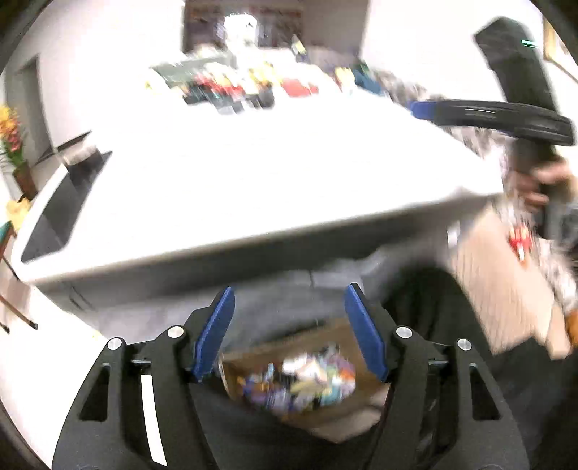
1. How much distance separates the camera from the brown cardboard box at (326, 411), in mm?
472mm
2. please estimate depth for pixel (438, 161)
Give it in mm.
263mm
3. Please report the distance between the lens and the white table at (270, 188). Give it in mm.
160mm
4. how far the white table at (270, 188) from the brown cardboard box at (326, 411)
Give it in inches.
24.5in
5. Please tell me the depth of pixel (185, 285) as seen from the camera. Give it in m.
0.148m
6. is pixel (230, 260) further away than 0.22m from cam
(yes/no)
no
